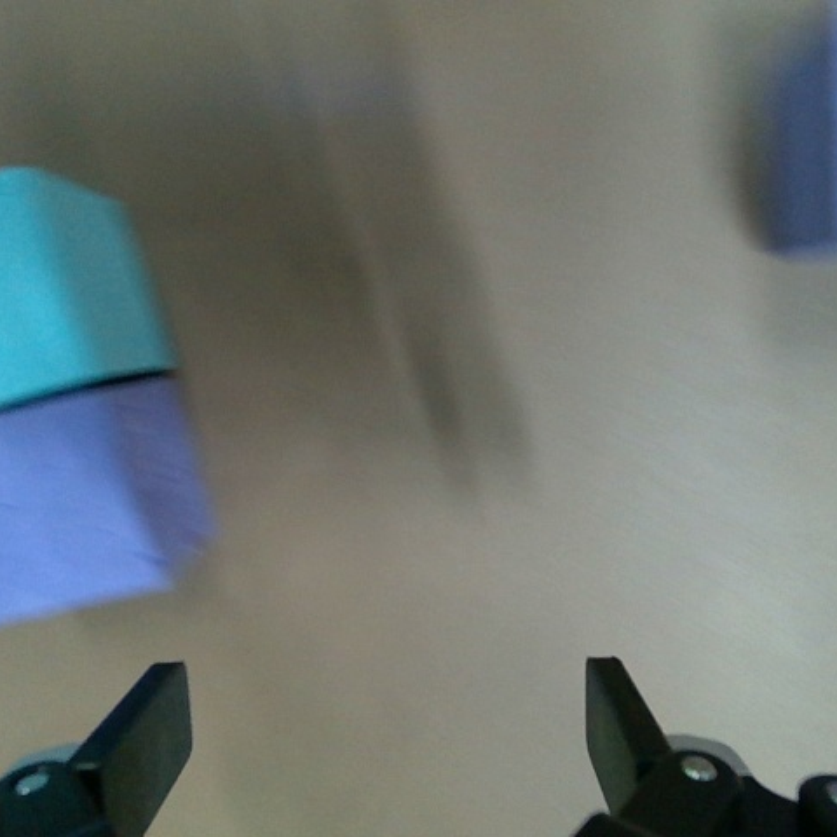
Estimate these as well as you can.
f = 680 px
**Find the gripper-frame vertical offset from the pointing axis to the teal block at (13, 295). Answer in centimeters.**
9.2 centimetres up

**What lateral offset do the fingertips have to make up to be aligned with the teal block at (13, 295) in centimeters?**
10.7 centimetres left

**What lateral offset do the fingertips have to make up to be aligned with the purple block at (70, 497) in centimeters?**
9.6 centimetres left

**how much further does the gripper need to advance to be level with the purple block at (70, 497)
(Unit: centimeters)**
~4.0 centimetres

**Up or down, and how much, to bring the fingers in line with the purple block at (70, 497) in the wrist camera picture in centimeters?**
3.3 centimetres up

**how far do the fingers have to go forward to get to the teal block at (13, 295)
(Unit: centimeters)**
~3.6 centimetres

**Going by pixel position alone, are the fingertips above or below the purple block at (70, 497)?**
below

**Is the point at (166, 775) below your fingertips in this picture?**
yes

